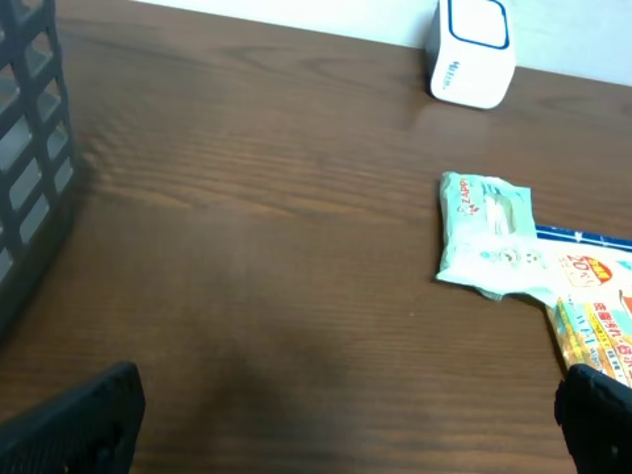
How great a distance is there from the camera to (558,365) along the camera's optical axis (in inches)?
10.54

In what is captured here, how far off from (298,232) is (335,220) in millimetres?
32

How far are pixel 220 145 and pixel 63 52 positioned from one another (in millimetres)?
195

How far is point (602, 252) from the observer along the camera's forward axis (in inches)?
11.89

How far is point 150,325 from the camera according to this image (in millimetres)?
244

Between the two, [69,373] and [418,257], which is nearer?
[69,373]

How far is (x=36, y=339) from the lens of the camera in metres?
0.230

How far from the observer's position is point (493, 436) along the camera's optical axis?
230 mm

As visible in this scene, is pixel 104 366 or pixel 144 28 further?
pixel 144 28

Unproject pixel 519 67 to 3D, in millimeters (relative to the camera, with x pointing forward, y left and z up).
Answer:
(599, -296, 246)

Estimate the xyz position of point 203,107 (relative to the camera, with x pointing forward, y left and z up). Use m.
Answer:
(0.395, 0.101, 0.117)

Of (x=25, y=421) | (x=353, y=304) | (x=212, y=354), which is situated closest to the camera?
(x=25, y=421)

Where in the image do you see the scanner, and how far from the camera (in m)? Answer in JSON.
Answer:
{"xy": [473, 54], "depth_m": 0.440}

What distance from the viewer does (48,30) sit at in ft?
0.713

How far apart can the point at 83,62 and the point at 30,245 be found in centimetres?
25.7

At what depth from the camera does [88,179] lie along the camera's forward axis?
1.021ft

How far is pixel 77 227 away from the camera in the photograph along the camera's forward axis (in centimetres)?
28.2
